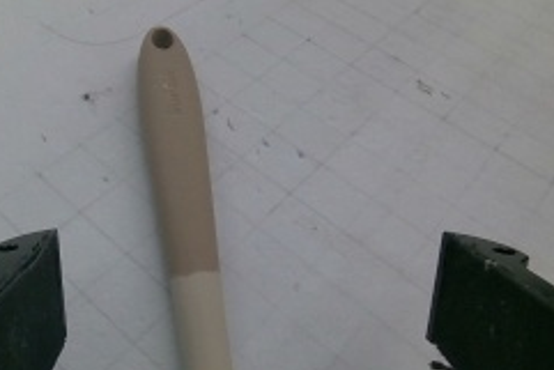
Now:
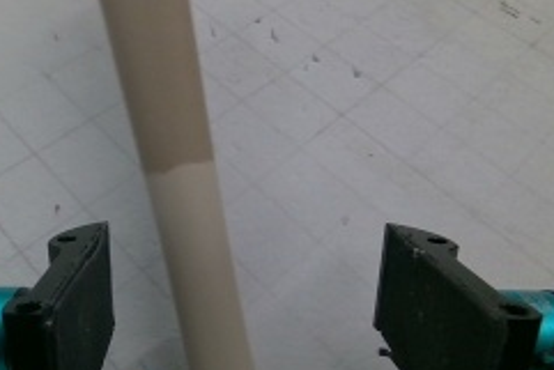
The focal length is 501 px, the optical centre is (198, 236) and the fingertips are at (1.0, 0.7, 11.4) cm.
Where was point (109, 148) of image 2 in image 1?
[97, 237]
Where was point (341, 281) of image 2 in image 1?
[295, 340]
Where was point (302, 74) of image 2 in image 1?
[255, 158]
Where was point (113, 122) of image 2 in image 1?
[98, 214]
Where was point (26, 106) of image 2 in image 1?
[23, 204]
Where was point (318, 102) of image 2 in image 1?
[269, 183]
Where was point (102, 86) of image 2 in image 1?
[86, 181]
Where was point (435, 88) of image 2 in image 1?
[366, 163]
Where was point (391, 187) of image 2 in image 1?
[333, 254]
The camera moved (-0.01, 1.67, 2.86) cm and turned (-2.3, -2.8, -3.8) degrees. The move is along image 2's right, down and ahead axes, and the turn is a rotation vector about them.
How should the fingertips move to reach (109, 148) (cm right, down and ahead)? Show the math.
Same point in image 1: (97, 237)
Lens distortion: small
With the camera's turn undone = (97, 237) rotated by (2.3, 2.8, 3.8) degrees = (123, 211)
Disparity in y = 211 - 148 = 63 px
Pixels from centre = 211 - 236 = -25 px
Depth = (focal length * move down - pixels from centre * move ahead) / disparity = (501 * 1.67 - (-25) * 2.86) / 63 = (836.67 - (-71.5)) / 63 = 908.17 / 63 = 14.4 cm
Right of the camera = (x - centre x) * depth / focal length = (109 - 198) * 14.4 / 501 = -2.6 cm
Down from the camera = (y - centre y) * depth / focal length = (148 - 236) * 14.4 / 501 = -2.5 cm
Offset = (right, down, depth) - fingertips = (-2.6, -2.5, 14.4) - (1.0, 0.7, 11.4) = (-3.6, -3.2, 3.0) cm
If I closed now, would that point be between the fingertips? no
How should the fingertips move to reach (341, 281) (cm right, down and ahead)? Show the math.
Same point in image 1: (295, 340)
Lens distortion: small
With the camera's turn undone = (295, 340) rotated by (2.3, 2.8, 3.8) degrees = (313, 327)
Disparity in y = 327 - 281 = 46 px
Pixels from centre = 327 - 236 = 91 px
Depth = (focal length * move down - pixels from centre * move ahead) / disparity = (501 * 1.67 - 91 * 2.86) / 46 = (836.67 - 260.26) / 46 = 576.41 / 46 = 12.5 cm
Right of the camera = (x - centre x) * depth / focal length = (341 - 198) * 12.5 / 501 = 3.6 cm
Down from the camera = (y - centre y) * depth / focal length = (281 - 236) * 12.5 / 501 = 1.1 cm
Offset = (right, down, depth) - fingertips = (3.6, 1.1, 12.5) - (1.0, 0.7, 11.4) = (2.6, 0.4, 1.1) cm
If I closed now, would that point be between the fingertips? maybe
